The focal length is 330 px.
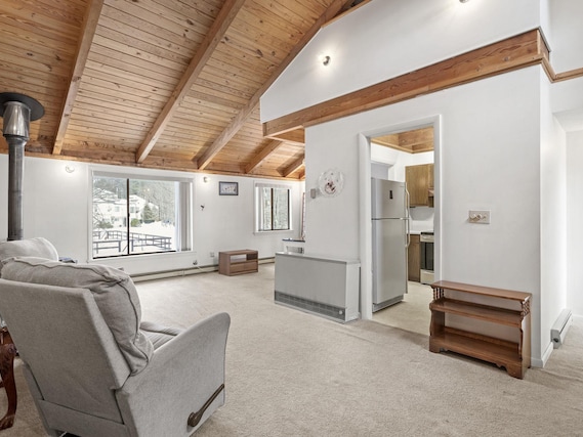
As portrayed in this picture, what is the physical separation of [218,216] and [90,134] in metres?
2.84

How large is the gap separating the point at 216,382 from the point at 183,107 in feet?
14.4

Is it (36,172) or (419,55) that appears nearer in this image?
(419,55)

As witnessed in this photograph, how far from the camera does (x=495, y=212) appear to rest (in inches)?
111

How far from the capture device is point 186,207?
6.64 m

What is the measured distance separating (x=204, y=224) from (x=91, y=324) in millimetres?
5705

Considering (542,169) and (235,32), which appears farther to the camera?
(235,32)

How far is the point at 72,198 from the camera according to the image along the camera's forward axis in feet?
16.8

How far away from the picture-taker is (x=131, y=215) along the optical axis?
5.94 m

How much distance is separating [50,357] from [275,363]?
5.55 ft

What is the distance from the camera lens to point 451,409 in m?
2.08

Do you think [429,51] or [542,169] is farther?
[429,51]

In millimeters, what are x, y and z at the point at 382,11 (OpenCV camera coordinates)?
(987, -2255, 3587)

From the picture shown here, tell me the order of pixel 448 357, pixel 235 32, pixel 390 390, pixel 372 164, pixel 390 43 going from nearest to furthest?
pixel 390 390
pixel 448 357
pixel 390 43
pixel 235 32
pixel 372 164

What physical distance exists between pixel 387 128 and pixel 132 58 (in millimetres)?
3267

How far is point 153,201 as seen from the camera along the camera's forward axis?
6292 mm

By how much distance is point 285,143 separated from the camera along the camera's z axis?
22.4ft

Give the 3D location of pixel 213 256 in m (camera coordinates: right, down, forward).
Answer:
(-1.68, 0.81, 6.92)

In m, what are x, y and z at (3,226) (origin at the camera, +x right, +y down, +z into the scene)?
(-4.13, 0.12, 4.50)

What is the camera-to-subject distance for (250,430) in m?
1.84

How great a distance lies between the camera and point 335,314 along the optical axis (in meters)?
3.74

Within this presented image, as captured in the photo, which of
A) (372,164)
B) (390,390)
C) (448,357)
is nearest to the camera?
(390,390)

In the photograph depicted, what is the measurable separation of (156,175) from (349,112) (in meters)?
3.94
